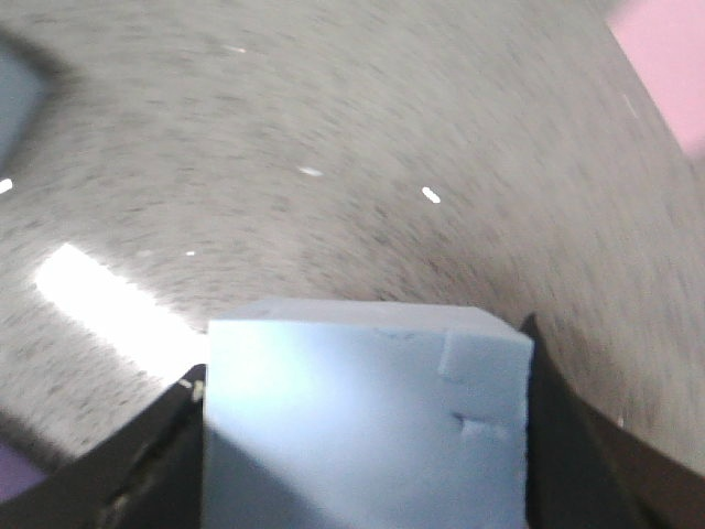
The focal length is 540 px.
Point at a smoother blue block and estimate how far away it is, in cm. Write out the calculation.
Pixel: (370, 416)
Edge pixels: (205, 413), (525, 417)
Apparent span = √((525 − 205)² + (417 − 413)²) = 320 px
True span ≈ 5.6 cm
Distance = focal length × true span / apparent span = 540 × 5.6 / 320 = 9.4 cm
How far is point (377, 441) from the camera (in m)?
0.095
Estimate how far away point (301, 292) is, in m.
0.227
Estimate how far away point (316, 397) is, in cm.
9.6
